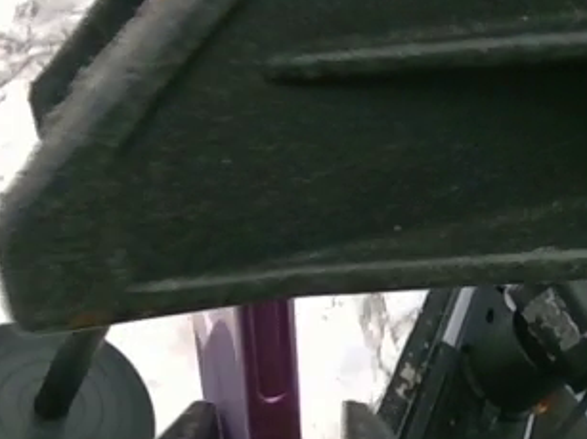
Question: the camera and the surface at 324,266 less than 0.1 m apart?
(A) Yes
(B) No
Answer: A

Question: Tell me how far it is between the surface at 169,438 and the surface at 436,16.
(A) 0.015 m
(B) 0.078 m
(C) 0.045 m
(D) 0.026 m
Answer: B

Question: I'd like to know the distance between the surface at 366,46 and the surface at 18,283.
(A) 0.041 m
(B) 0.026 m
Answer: A

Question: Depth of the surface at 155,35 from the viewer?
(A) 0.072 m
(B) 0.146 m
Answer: A

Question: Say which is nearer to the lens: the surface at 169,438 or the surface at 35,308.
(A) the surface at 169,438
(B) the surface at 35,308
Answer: B

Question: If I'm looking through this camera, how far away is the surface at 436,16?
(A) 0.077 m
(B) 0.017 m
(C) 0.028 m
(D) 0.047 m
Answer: A

